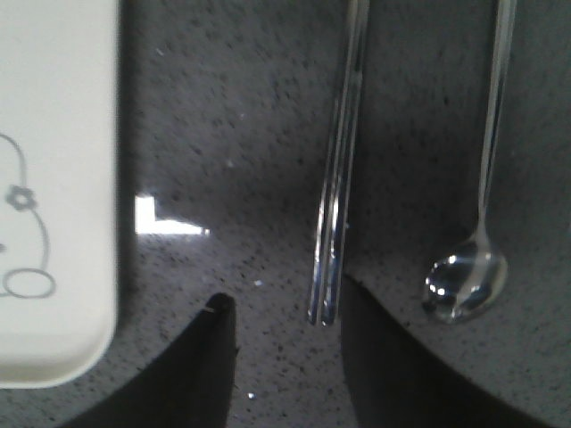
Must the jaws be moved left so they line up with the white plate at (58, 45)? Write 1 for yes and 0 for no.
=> 1
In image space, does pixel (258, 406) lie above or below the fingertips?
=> below
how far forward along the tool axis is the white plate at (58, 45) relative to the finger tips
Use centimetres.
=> 8.4 centimetres
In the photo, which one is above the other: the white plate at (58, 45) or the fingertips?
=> the white plate at (58, 45)
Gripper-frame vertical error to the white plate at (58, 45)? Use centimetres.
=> up: 6.8 centimetres
